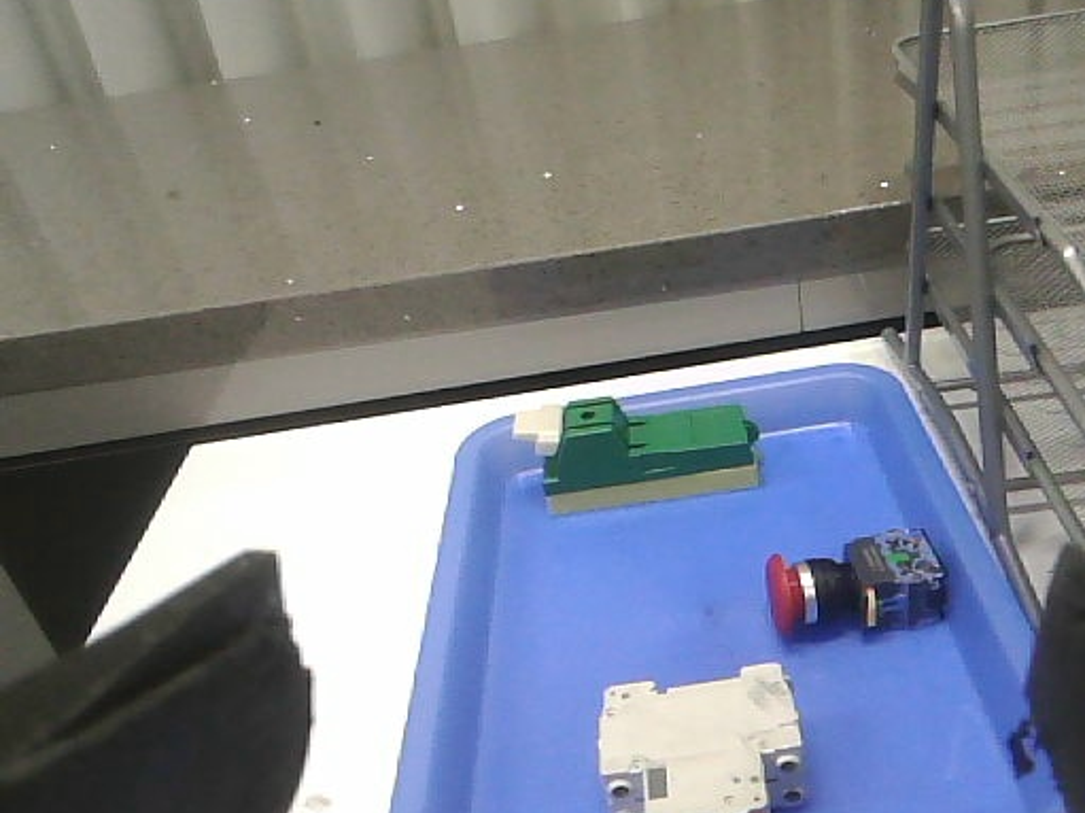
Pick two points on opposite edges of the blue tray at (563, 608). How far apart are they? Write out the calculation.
True size: about 25.7 cm
Edge pixels: (414, 691), (1015, 601)
Size in the image = sqrt((1015 - 414)^2 + (691 - 601)^2) = 608 px
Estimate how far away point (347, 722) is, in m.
0.47
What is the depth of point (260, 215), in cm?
78.6
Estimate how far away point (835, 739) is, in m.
0.43
